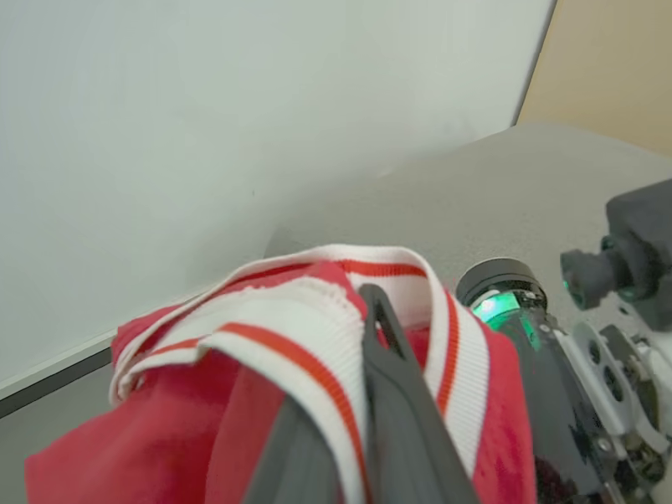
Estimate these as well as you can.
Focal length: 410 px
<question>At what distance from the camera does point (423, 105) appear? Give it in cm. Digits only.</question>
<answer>112.3</answer>
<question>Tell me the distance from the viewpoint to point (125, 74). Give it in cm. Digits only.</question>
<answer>58.2</answer>
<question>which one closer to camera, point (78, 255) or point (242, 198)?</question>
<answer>point (78, 255)</answer>
